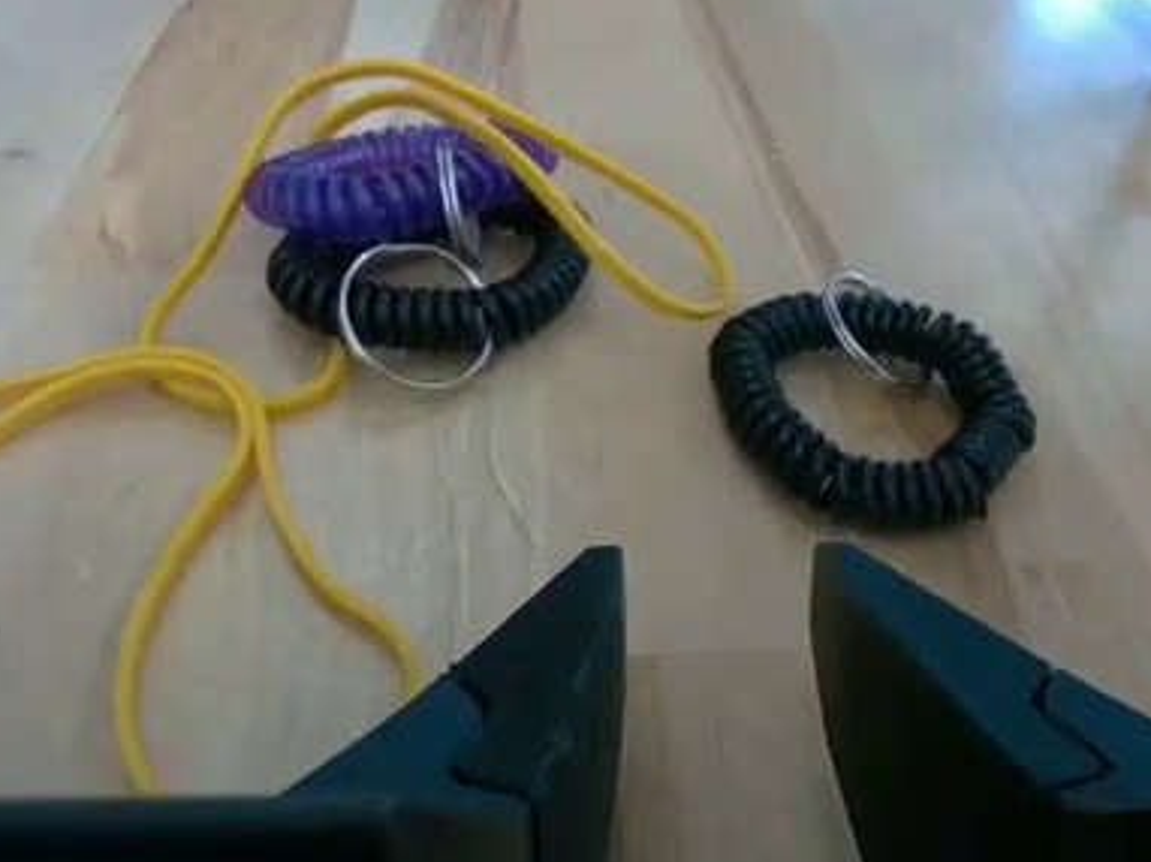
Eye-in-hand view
What does the purple coil at (344, 188) measure lengthwise (centimeters)? Number only.
=> 4.1
Guess how far the black coil at (908, 495) is from the lens. Use centimeters. Number only.
=> 14.0
Find the distance between the purple coil at (344, 188) and the camera. Use centimeters. Number only.
=> 15.5
How far apart are the purple coil at (344, 188) and the black coil at (908, 495) in real space, point to point (centimeters)? Number only.
=> 9.9
